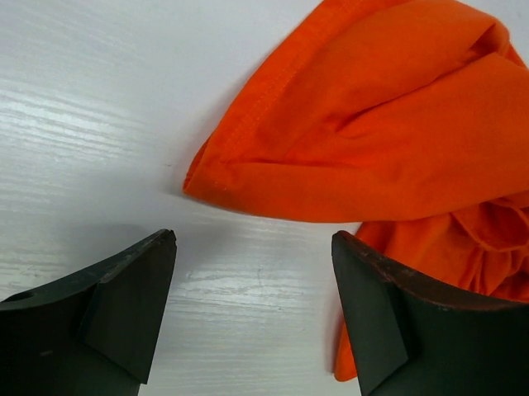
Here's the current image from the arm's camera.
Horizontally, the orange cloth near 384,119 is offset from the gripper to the right.
